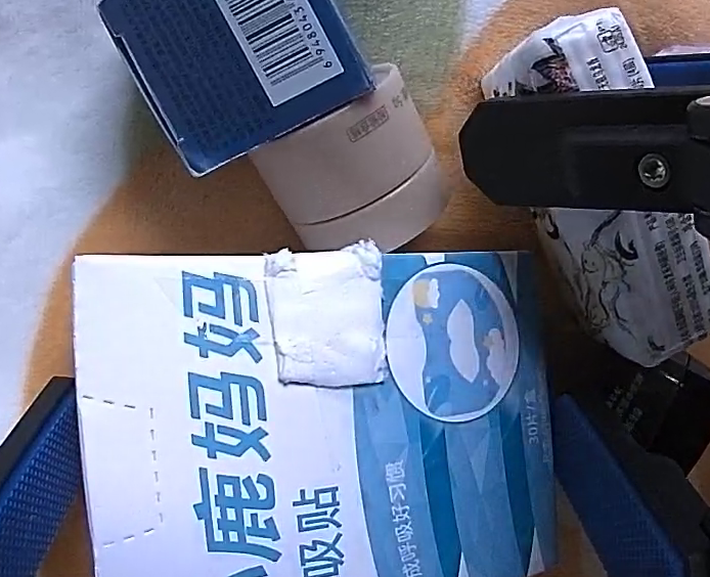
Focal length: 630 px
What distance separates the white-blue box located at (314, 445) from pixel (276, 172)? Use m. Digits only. 0.046
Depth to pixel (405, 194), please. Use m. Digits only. 0.110
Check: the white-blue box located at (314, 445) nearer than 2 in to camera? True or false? False
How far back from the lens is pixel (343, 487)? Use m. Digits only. 0.098
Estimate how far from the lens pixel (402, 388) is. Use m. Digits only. 0.105
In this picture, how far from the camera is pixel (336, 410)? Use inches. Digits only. 3.9
